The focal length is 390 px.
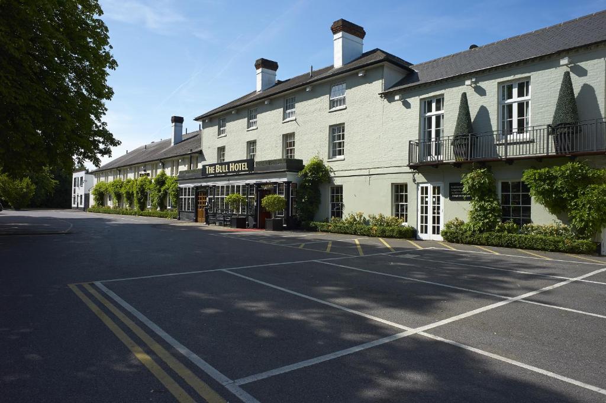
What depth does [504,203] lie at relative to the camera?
15.7 m

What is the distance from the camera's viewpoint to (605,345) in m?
4.70

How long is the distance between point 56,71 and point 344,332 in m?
14.5

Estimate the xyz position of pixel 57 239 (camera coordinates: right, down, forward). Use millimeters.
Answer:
(-9991, 1567, 15867)

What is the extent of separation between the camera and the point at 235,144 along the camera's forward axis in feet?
99.2

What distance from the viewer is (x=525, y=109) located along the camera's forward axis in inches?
603

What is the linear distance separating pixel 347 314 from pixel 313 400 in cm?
261

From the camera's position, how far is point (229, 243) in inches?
606

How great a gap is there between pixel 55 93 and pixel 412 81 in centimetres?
1553

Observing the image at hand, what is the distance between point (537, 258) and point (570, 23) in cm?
1067

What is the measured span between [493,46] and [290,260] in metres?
14.4

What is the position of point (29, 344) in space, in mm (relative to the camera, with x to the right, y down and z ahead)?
(-3101, 1616, 4414)

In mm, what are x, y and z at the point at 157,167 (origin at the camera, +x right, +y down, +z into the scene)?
(-16036, -3789, 43000)

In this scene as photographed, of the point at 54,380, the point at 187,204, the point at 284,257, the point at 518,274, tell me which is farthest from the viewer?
the point at 187,204

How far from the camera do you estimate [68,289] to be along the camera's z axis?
7117mm

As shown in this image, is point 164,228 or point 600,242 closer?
point 600,242

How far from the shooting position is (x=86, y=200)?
6494cm

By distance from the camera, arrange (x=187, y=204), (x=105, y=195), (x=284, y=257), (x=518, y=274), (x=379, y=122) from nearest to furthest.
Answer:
(x=518, y=274) < (x=284, y=257) < (x=379, y=122) < (x=187, y=204) < (x=105, y=195)

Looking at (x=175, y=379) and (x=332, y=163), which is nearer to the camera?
(x=175, y=379)

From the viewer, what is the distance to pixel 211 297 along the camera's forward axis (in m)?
6.63

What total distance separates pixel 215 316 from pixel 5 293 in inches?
159

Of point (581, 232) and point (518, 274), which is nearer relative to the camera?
point (518, 274)

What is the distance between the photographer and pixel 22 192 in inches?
2221
